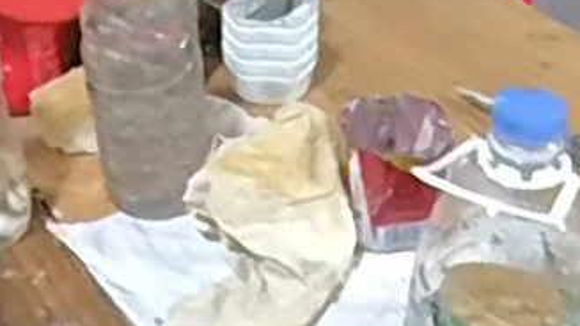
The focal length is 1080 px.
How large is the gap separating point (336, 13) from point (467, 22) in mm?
114

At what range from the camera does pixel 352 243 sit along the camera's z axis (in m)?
0.635

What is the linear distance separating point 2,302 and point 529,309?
0.296 m

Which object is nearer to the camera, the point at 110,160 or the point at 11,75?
the point at 110,160

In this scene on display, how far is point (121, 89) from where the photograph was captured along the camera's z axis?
0.639 meters

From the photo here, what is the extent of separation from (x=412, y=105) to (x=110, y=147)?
191mm

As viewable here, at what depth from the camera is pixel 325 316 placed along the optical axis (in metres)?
0.609

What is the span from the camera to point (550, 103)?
0.472 meters

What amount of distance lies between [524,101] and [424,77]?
373 millimetres

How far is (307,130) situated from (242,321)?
123 millimetres

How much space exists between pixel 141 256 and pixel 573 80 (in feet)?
1.241

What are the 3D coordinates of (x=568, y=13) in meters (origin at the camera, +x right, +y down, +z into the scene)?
(0.403, -0.217, 1.545)

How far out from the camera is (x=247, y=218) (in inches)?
24.49

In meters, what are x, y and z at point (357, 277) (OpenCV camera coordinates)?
(0.040, 0.068, 0.642)

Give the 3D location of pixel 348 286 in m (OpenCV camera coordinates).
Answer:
(0.034, 0.072, 0.636)

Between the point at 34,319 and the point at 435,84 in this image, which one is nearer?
the point at 34,319

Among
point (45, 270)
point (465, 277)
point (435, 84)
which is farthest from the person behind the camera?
point (435, 84)

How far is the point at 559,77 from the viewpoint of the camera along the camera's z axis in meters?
0.846

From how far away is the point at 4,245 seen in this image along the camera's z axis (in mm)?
672

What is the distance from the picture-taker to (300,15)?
772 millimetres

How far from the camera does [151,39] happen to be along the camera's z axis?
0.626 meters

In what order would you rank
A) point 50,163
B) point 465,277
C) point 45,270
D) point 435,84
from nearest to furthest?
point 465,277 → point 45,270 → point 50,163 → point 435,84

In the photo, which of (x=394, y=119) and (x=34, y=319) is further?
(x=394, y=119)
